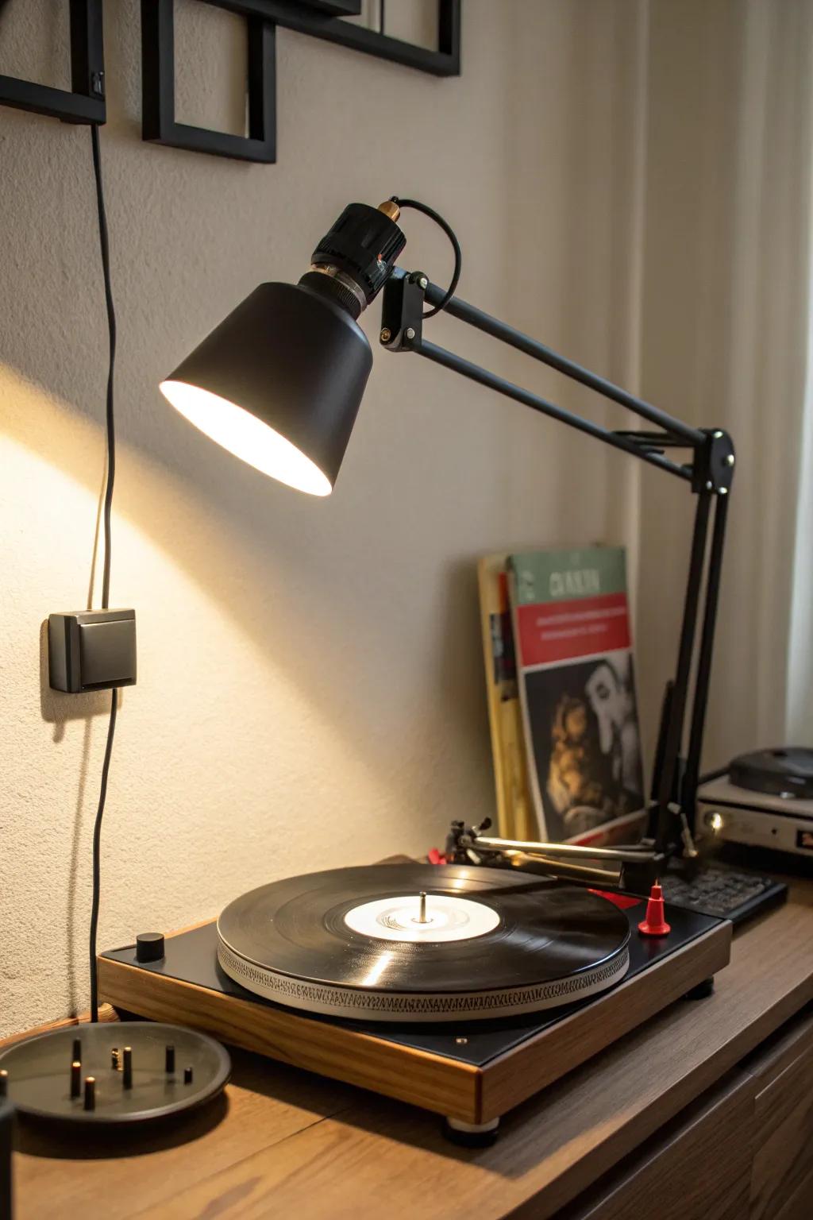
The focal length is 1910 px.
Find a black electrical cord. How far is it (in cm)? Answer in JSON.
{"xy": [107, 544], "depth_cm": 151.5}
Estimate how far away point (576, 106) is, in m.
2.009
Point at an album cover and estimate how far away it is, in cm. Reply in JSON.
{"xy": [579, 693], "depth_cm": 196.1}
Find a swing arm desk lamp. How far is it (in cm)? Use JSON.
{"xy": [312, 421], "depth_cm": 128.2}
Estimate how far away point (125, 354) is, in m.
1.530
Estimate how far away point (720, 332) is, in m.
2.067
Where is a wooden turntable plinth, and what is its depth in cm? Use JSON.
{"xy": [425, 1052], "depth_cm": 129.4}
